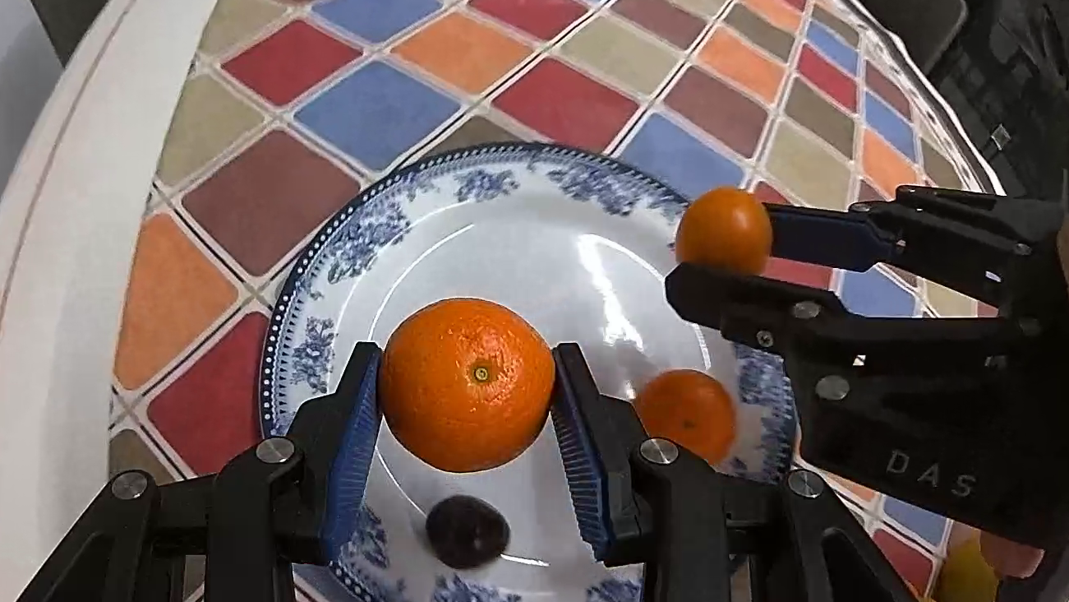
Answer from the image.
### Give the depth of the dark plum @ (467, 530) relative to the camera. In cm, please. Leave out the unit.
13.5

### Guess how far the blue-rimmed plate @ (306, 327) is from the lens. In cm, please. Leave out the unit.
18.1

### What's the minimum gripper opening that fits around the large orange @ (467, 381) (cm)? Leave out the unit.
3.5

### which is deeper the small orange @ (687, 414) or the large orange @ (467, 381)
small orange

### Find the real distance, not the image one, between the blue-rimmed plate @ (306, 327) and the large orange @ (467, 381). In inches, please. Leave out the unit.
4.2

